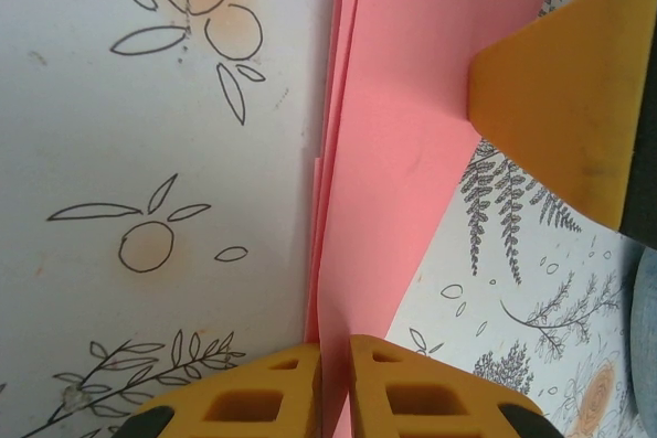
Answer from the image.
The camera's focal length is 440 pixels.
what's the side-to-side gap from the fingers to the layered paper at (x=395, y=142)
Right by 0.013 meters.
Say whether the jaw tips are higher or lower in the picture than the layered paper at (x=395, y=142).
Lower.
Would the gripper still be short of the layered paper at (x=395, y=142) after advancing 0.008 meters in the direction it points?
Yes.
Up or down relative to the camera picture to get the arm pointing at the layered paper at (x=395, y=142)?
Up.
